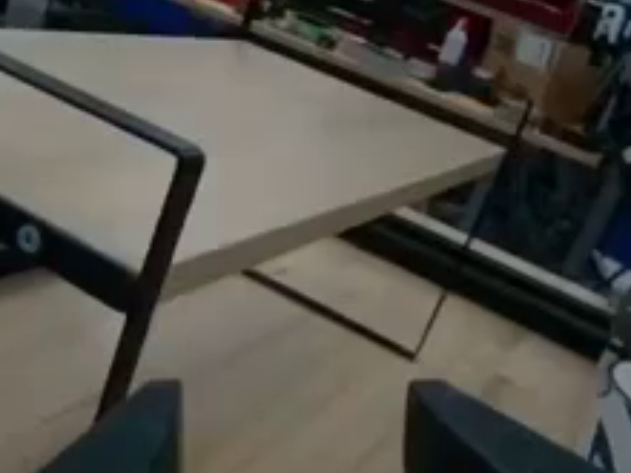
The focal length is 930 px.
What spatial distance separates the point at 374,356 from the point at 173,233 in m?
0.38

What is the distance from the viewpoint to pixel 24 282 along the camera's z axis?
0.51 meters

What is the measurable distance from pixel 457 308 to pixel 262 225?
0.46m

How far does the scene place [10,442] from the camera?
37.1 centimetres

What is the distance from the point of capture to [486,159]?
0.52m

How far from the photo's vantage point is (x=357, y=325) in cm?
62.5

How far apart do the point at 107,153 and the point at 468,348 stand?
1.376 ft

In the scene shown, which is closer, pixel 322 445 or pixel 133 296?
pixel 133 296

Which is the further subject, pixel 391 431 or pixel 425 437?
pixel 391 431

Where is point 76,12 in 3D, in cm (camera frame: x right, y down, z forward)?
(-91.2, -84.7, 347.8)

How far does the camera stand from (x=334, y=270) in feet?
2.33

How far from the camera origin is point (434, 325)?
67.5 cm

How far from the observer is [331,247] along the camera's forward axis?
0.76 m

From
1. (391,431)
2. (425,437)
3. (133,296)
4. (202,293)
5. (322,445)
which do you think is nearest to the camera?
(425,437)

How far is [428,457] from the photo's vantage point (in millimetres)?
97

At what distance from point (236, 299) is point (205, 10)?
110.21 inches

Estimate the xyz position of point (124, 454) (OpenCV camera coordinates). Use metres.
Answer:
(-0.017, 0.020, 0.082)

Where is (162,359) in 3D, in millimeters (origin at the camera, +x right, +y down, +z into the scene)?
(-82, 65, 485)

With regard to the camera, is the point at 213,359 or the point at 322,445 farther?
the point at 213,359

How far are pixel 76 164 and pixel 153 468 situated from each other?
0.20 m

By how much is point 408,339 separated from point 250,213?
361 mm

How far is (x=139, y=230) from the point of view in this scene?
243 millimetres

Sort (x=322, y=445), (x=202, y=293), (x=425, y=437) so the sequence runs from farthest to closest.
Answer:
(x=202, y=293) > (x=322, y=445) > (x=425, y=437)
